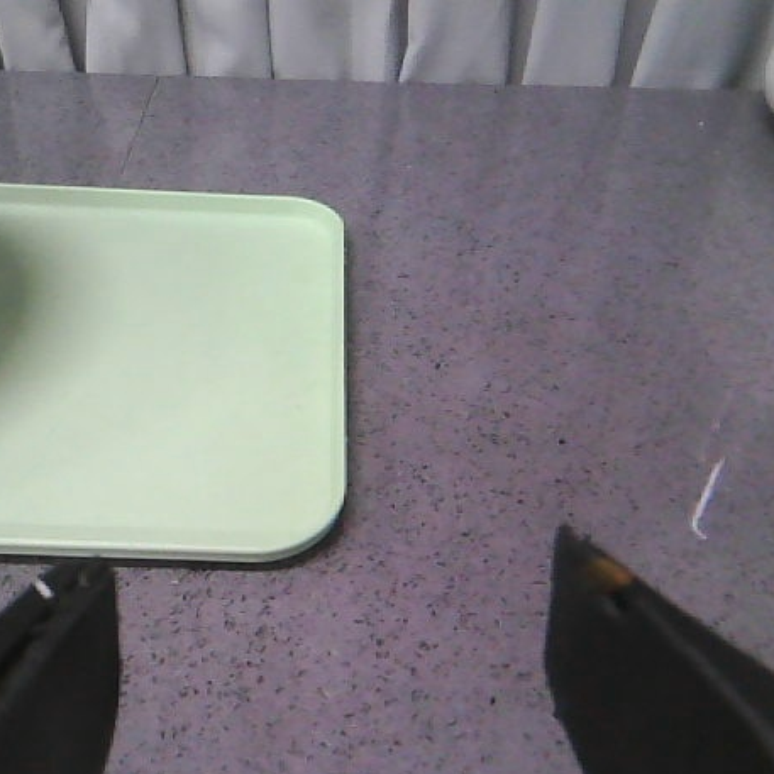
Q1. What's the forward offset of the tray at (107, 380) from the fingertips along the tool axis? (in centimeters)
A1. 25.8 centimetres

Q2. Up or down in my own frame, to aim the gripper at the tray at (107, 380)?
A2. down

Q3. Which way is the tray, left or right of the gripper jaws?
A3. left

